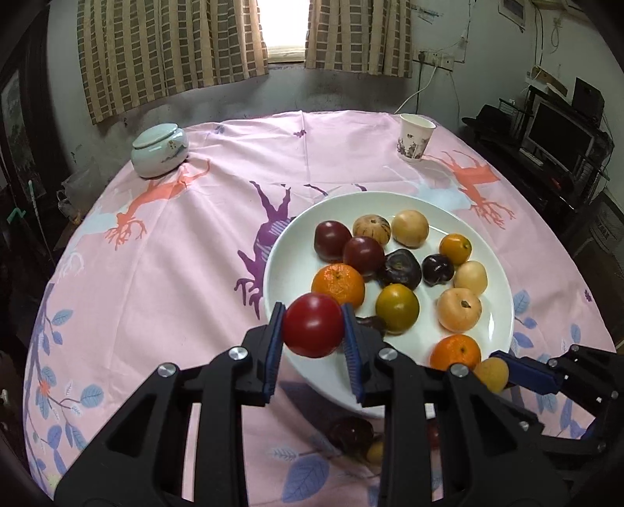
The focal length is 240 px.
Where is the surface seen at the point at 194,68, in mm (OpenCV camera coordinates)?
(-457, -695, 654)

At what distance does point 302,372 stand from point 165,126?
52.6cm

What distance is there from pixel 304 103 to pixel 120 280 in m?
1.03

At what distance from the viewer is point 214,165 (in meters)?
0.40

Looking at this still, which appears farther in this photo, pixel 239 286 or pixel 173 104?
pixel 173 104

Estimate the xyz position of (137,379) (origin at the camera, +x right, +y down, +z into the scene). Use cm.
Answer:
(-17.1, 12.9, 16.1)

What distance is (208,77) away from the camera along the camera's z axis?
0.67 metres

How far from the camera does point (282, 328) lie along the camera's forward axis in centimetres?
10.5

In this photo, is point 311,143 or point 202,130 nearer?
point 311,143

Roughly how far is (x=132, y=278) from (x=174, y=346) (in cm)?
12.1

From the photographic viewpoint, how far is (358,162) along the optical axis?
41.1 centimetres

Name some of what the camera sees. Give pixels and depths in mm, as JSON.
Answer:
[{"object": "paper cup", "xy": [414, 137], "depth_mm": 380}, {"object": "white lidded jar", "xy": [159, 150], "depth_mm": 375}, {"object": "red tomato", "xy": [313, 330], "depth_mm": 100}, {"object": "white plate", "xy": [495, 265], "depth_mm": 215}]

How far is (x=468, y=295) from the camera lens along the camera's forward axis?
0.615 feet

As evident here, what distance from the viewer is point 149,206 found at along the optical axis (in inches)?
13.30

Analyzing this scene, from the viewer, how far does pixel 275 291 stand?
0.672 feet

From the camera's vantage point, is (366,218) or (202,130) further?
(202,130)

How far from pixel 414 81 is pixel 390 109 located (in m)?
0.20

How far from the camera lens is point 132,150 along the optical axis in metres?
0.37
